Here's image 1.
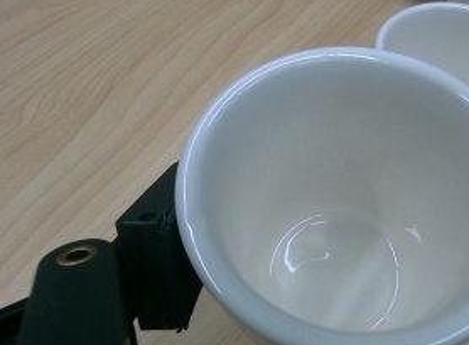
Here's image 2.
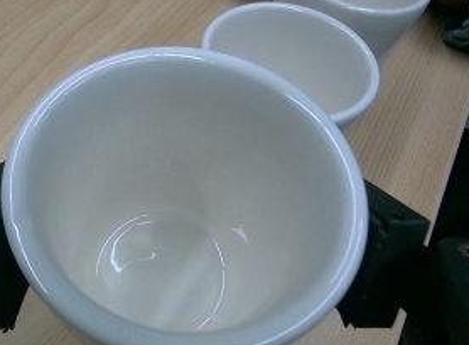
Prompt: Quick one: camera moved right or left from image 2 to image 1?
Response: left

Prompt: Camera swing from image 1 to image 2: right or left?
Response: right

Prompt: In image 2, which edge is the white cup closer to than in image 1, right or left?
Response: left

